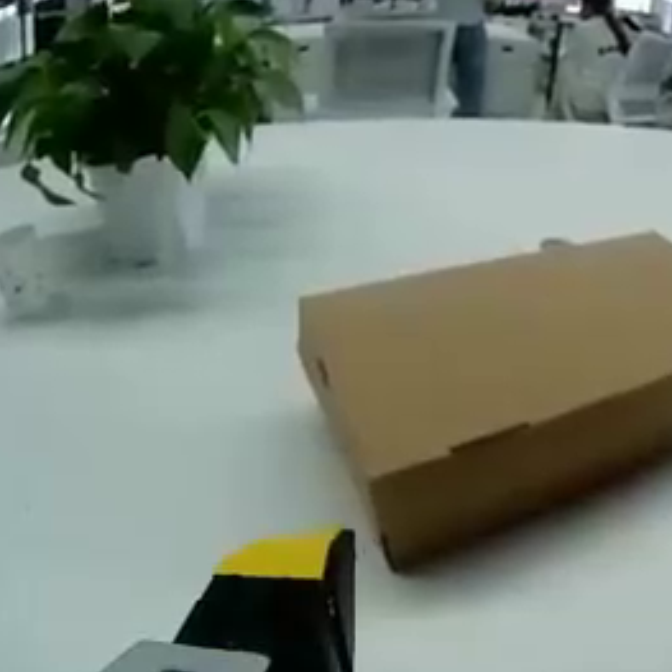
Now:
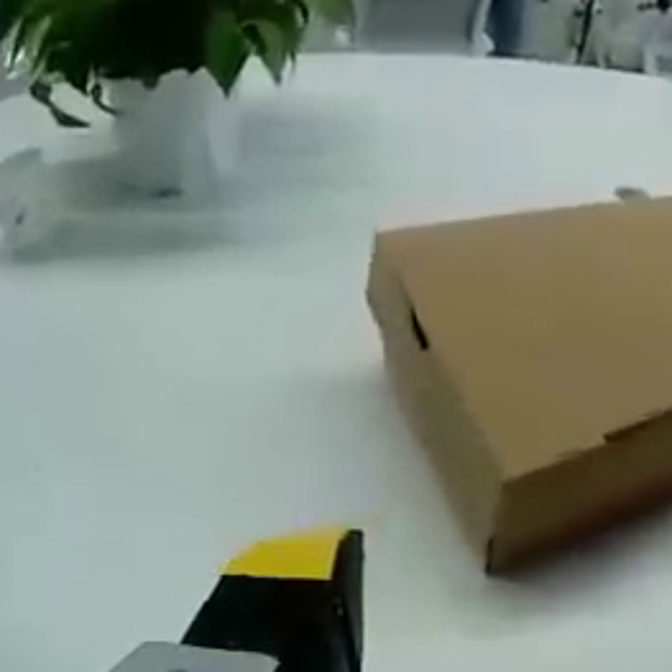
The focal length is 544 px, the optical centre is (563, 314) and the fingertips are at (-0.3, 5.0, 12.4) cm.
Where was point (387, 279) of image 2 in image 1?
[307, 334]
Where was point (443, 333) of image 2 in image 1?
[342, 374]
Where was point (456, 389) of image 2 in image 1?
[345, 418]
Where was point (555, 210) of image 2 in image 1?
[474, 264]
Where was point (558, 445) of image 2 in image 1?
[418, 456]
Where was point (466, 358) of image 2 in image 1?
[359, 394]
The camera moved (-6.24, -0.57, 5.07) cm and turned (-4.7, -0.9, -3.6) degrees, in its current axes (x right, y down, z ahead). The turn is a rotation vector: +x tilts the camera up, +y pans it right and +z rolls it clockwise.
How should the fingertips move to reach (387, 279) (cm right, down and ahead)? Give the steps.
Match in image 1: (307, 334)
Lens distortion: too large to triangulate
Depth by eye ~ 25.1 cm
Right of the camera ~ -8.4 cm
Down from the camera ~ -1.7 cm
Offset = (right, down, depth) - fingertips = (-8.4, -1.7, 25.1) - (-0.3, 5.0, 12.4) = (-8.1, -6.7, 12.7) cm
Between the fingers? no
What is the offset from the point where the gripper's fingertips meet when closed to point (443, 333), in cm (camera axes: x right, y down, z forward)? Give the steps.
Match in image 1: (342, 374)
Lens distortion: too large to triangulate
Depth by eye ~ 21.6 cm
Right of the camera = (x - centre x) * depth / focal length = (443 - 563) * 21.6 / 544 = -4.8 cm
Down from the camera = (y - centre y) * depth / focal length = (333 - 314) * 21.6 / 544 = 0.8 cm
Offset = (right, down, depth) - fingertips = (-4.8, 0.8, 21.6) - (-0.3, 5.0, 12.4) = (-4.5, -4.2, 9.2) cm
Between the fingers? no
